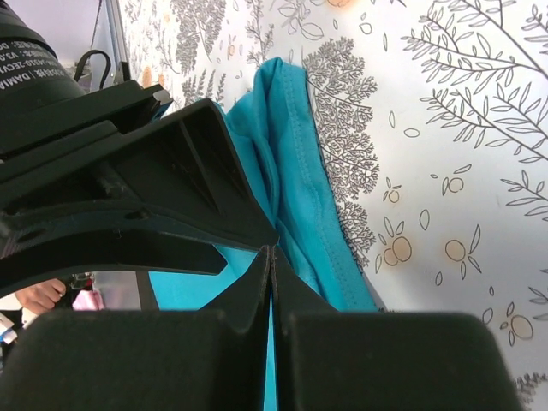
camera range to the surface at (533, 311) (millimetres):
116
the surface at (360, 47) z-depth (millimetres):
167
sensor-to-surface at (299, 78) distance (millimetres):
199
